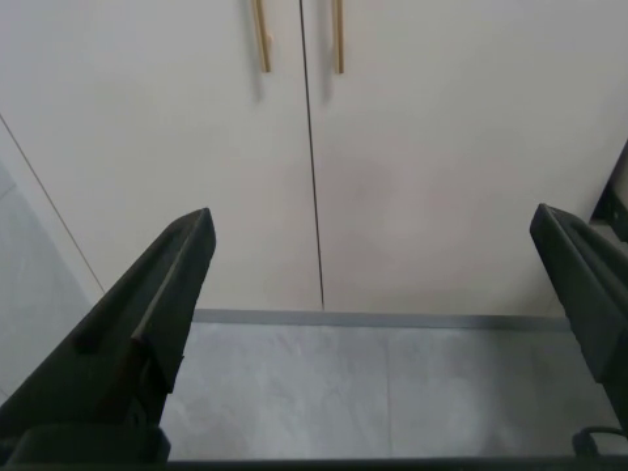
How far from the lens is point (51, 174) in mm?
592

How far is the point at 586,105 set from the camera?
0.457 meters

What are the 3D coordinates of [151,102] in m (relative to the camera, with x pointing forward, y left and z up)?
(0.507, 0.185, 0.152)

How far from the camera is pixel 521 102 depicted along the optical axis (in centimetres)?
46.3

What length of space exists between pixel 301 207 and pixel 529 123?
0.301 metres

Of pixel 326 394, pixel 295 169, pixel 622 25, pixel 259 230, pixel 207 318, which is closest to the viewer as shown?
pixel 622 25

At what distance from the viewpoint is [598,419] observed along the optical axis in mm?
675

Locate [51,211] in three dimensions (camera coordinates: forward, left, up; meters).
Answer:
(0.636, 0.371, 0.034)

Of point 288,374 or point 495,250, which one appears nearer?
point 495,250

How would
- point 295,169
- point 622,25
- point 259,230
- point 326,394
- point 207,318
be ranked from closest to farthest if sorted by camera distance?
1. point 622,25
2. point 295,169
3. point 259,230
4. point 326,394
5. point 207,318

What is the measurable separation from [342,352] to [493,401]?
0.280m

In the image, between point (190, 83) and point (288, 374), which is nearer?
point (190, 83)

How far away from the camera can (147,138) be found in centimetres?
54.0

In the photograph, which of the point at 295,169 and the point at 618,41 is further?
the point at 295,169

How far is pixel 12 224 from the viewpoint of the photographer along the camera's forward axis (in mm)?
606

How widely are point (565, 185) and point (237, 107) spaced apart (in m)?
0.417

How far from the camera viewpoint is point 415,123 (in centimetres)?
49.3

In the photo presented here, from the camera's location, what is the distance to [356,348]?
31.99 inches

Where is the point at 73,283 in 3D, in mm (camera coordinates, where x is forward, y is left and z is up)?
(736, 395, -79)

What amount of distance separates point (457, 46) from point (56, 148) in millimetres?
493

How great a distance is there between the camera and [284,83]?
0.477 meters

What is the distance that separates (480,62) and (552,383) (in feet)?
1.908

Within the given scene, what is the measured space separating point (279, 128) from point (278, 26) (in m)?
0.114
